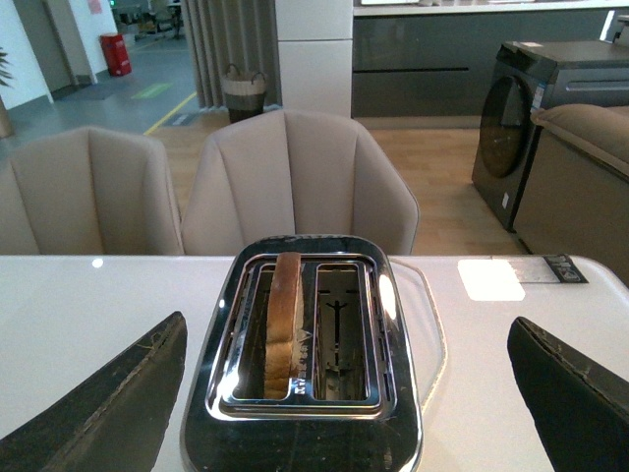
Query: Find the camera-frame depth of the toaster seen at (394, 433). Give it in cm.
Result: 22.8 centimeters
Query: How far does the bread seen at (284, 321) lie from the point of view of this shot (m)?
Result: 0.270 meters
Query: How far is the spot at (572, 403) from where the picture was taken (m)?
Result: 0.078 meters
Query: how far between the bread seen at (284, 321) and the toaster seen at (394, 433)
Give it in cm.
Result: 9.8 centimeters
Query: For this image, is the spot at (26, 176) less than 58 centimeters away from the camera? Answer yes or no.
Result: no
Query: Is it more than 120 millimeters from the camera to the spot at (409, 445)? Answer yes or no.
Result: yes
